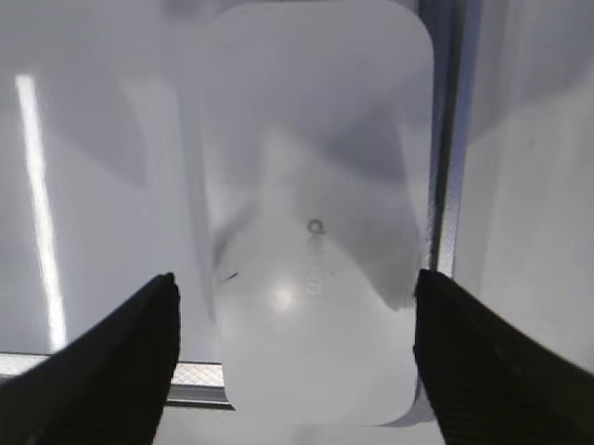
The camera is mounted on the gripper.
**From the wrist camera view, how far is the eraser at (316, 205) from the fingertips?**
The eraser at (316, 205) is 29mm away.

